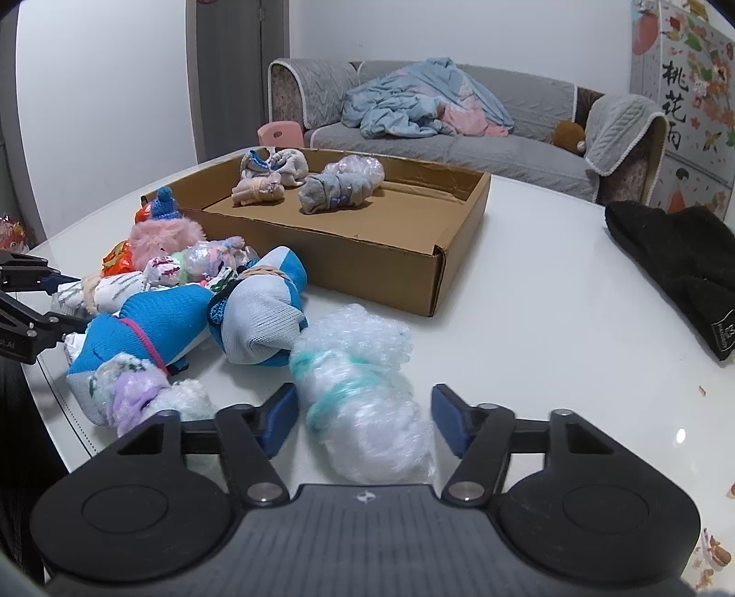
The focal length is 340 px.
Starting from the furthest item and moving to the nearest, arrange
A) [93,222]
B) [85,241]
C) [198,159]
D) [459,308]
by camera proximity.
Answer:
[198,159] → [93,222] → [85,241] → [459,308]

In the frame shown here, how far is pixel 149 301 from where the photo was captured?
0.164m

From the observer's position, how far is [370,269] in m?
0.215

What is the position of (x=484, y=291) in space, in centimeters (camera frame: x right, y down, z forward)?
(9.2, -1.8, 25.0)

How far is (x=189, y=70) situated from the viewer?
114.5 centimetres

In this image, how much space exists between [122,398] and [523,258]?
31.9 centimetres

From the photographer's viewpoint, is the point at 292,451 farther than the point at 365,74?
No

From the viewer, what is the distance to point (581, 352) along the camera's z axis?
0.196 metres

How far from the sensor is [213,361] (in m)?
0.192

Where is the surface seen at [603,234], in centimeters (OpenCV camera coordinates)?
(30.7, -10.2, 35.3)

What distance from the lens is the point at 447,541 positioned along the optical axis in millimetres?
43

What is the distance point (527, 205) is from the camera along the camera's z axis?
0.412 m

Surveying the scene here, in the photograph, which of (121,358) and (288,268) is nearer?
(121,358)

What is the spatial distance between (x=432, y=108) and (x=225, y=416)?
1429 mm

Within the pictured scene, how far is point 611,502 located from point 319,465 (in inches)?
4.89

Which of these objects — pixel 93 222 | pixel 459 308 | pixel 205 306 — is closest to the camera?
pixel 205 306

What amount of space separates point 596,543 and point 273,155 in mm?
481

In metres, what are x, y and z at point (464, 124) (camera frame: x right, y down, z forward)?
(0.425, -0.808, 1.251)

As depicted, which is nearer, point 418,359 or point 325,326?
point 325,326

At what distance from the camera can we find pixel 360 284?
0.227 m

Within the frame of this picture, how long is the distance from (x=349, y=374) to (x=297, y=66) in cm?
155.1

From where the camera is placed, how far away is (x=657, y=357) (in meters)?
0.187

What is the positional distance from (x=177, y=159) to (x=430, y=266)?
5.246 feet
